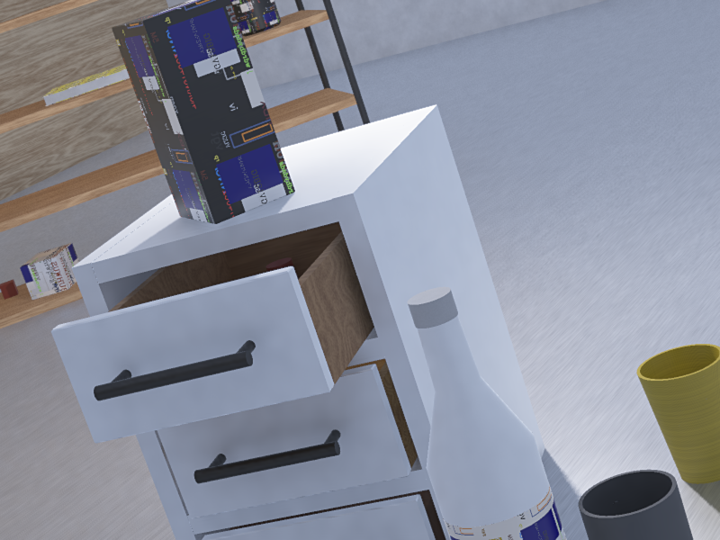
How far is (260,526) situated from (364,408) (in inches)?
5.83

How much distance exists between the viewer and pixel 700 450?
1274 millimetres

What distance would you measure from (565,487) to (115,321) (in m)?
0.497

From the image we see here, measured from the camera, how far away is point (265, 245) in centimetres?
136.8

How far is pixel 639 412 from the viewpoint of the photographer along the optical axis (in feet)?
4.863

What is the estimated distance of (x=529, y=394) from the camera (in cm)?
162.8

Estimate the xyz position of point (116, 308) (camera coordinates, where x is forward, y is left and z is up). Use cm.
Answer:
(117.1, 19.0, -3.0)

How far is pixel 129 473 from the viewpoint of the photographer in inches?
71.20

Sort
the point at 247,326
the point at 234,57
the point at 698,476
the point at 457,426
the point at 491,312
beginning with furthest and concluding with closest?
1. the point at 491,312
2. the point at 698,476
3. the point at 234,57
4. the point at 247,326
5. the point at 457,426

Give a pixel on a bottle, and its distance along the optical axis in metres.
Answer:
[478,441], 0.979 metres

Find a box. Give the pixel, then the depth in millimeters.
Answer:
[204, 110], 1157 millimeters

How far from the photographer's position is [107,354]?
108.2 cm

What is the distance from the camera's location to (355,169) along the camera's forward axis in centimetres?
120.4

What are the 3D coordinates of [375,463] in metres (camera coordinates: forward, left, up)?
(1.162, -0.012, -0.150)

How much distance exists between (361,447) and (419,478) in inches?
2.08

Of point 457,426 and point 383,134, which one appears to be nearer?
point 457,426

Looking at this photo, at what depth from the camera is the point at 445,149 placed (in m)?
1.381

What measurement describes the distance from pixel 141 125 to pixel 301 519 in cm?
442.2

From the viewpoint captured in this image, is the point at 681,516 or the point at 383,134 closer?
the point at 681,516
